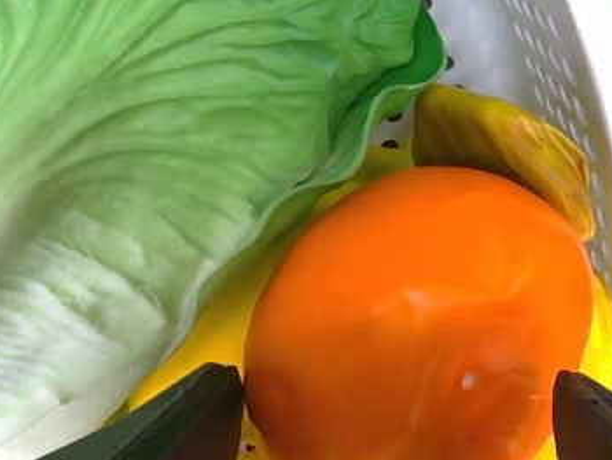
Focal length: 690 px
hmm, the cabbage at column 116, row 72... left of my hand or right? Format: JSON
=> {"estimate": "left"}
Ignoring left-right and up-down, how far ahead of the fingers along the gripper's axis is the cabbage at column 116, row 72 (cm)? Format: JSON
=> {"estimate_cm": 2.6}
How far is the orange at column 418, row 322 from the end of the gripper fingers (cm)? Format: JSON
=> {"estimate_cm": 2.4}
